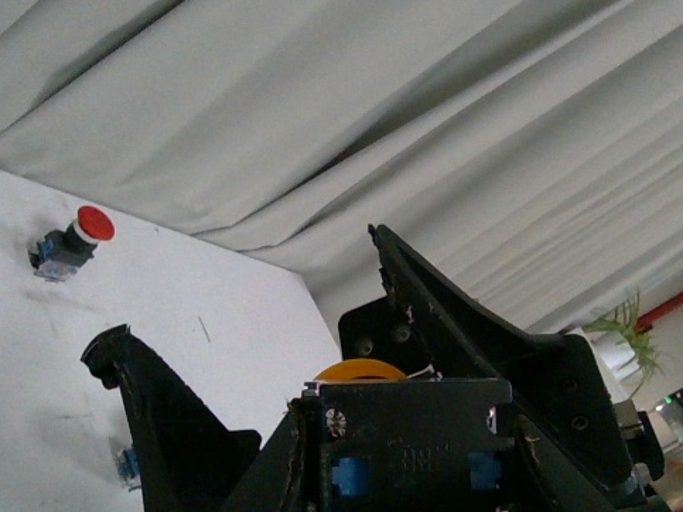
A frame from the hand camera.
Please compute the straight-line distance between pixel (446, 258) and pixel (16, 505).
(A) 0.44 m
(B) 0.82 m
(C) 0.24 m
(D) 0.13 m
B
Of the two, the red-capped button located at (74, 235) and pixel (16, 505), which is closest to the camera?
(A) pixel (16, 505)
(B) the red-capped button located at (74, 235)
A
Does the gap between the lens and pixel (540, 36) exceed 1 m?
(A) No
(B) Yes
A
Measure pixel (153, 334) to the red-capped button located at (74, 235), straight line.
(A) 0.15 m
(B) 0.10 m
A
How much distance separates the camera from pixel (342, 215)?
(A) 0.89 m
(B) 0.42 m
A
